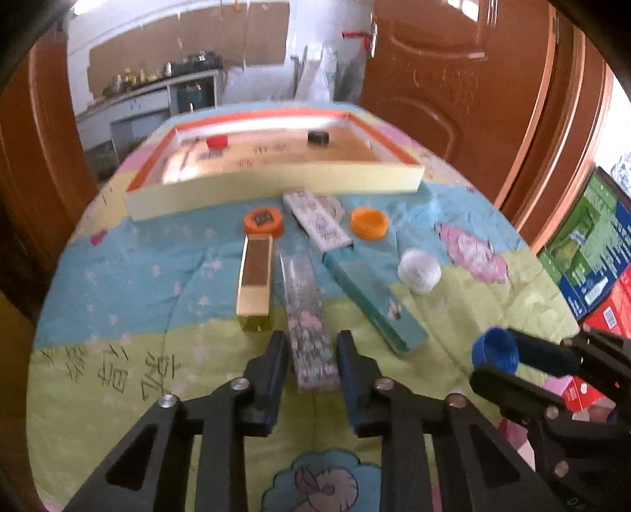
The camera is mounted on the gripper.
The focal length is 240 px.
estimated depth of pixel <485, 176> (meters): 0.478
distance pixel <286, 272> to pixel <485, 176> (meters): 0.632
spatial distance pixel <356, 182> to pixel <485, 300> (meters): 0.157
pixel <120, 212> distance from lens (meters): 0.187
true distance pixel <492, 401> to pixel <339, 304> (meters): 0.105
